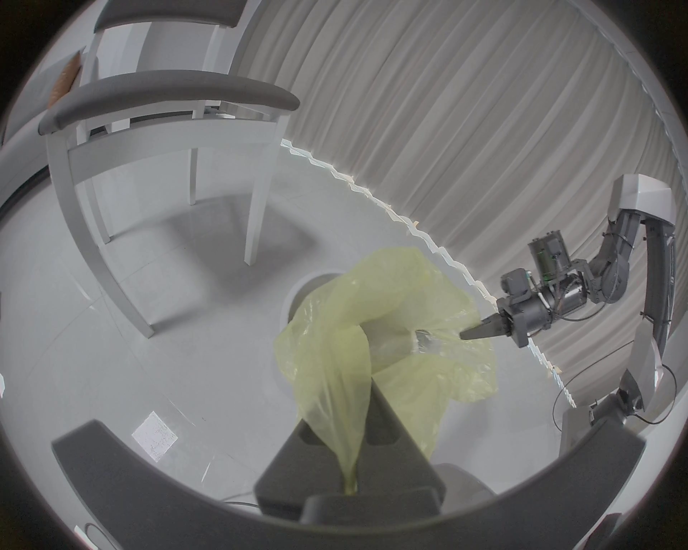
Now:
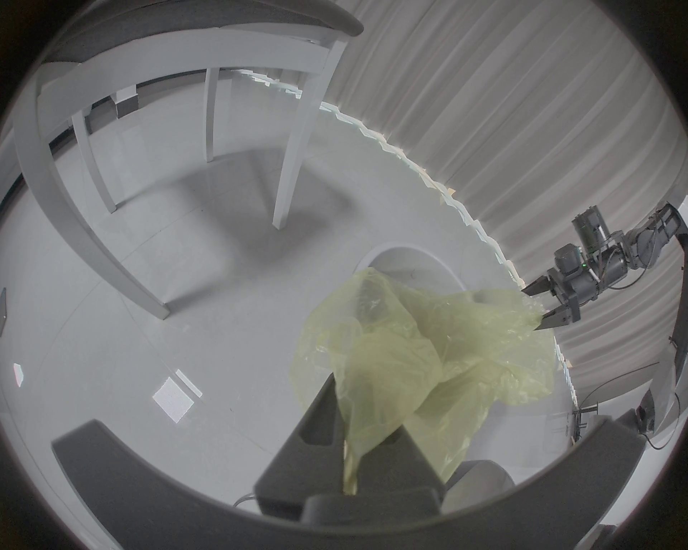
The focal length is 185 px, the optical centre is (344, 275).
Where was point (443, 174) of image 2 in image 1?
[407, 208]
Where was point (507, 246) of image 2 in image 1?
[474, 268]
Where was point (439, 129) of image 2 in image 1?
[400, 168]
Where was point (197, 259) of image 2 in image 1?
[180, 289]
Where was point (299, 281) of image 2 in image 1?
[267, 309]
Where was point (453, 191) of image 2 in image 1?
[416, 223]
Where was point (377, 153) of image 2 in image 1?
[346, 193]
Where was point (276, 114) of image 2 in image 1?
[253, 161]
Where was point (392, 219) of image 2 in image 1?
[355, 253]
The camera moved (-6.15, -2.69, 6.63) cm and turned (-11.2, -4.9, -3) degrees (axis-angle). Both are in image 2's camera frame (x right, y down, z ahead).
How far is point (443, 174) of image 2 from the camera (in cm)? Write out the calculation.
Match in image 1: (407, 208)
Lens distortion: too large to triangulate
Depth ≈ 104.1 cm
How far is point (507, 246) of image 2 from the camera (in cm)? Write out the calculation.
Match in image 1: (474, 268)
Lens distortion: too large to triangulate
Depth ≈ 106.4 cm
